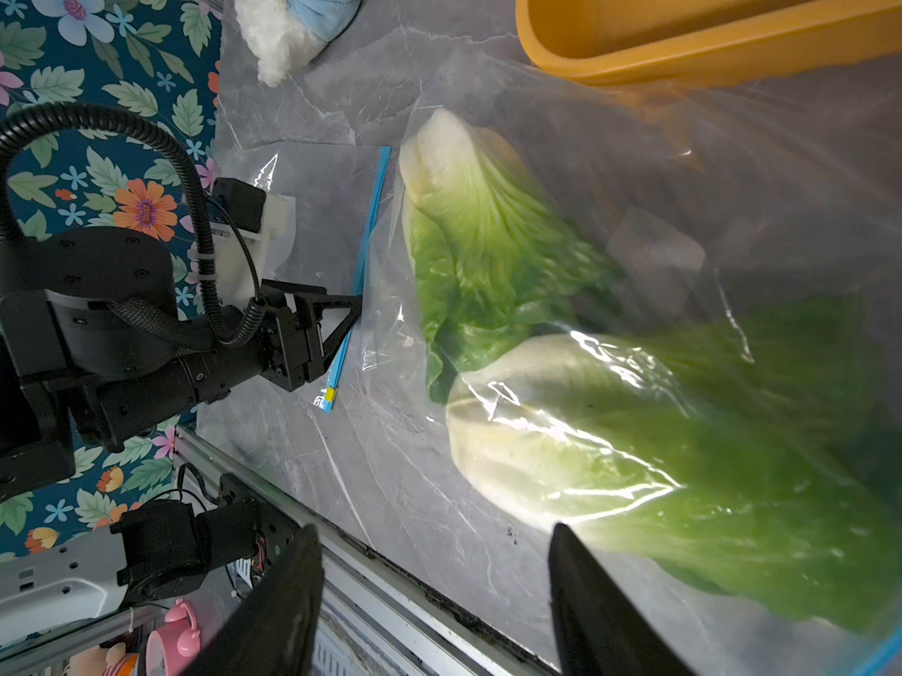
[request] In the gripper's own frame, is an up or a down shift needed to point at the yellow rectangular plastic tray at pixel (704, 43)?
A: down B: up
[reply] B
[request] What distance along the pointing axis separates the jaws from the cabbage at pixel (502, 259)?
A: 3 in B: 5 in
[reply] B
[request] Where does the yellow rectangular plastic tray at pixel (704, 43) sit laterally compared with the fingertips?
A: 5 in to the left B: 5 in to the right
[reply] B
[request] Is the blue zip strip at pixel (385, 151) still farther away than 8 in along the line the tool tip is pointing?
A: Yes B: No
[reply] A
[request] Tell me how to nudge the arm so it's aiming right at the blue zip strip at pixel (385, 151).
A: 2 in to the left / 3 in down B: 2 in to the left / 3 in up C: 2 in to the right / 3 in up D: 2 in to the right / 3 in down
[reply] B
